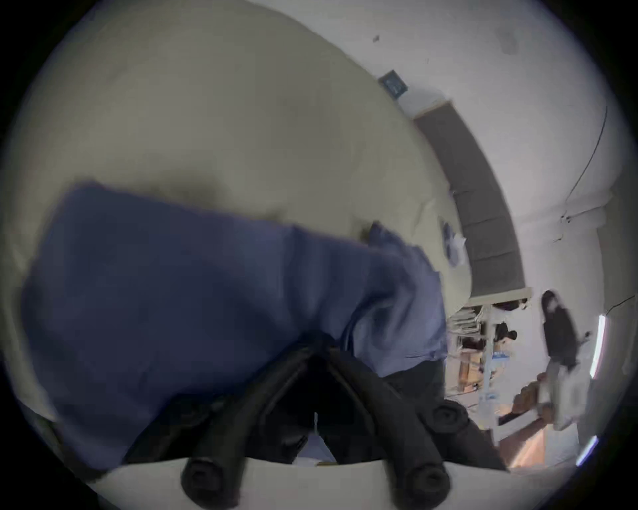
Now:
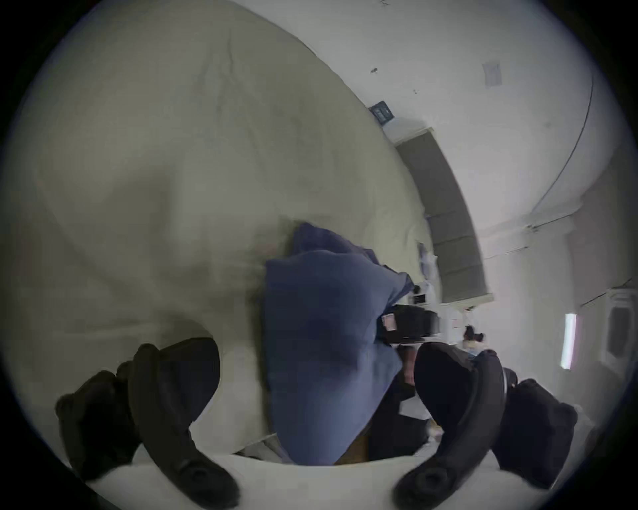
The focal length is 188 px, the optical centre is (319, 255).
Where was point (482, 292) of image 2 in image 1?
[518, 284]
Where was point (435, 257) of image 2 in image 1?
[463, 240]
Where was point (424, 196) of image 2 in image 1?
[448, 171]
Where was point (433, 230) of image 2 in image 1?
[461, 210]
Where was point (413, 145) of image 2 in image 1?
[432, 116]
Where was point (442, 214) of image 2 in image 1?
[470, 191]
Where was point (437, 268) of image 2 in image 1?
[466, 253]
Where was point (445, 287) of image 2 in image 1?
[475, 276]
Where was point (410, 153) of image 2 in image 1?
[430, 126]
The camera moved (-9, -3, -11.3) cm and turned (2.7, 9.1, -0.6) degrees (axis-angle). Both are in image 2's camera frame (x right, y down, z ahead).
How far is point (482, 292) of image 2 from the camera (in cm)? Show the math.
Same point in image 1: (518, 284)
Lens distortion: too large to triangulate
Depth by eye ≈ 73.5 cm
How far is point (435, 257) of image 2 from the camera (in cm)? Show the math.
Same point in image 1: (463, 240)
Lens distortion: too large to triangulate
Depth by eye ≈ 87.3 cm
